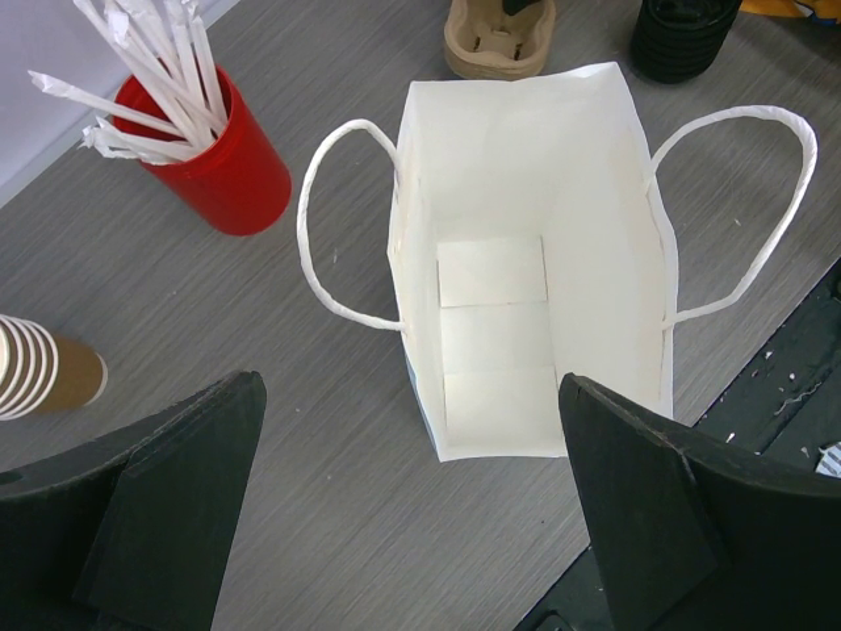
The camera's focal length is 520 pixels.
How far away from the fingertips is the tan cup at column 50, row 373? In mm, please.
Answer: 435 mm.
Determine whether the white bag at column 532, row 246 is positioned to the right of the gripper in the frame.
Answer: Yes.
Along the tool's pointing axis, how far past the tip is the white bag at column 532, row 246? In mm, please.
Answer: 317 mm.
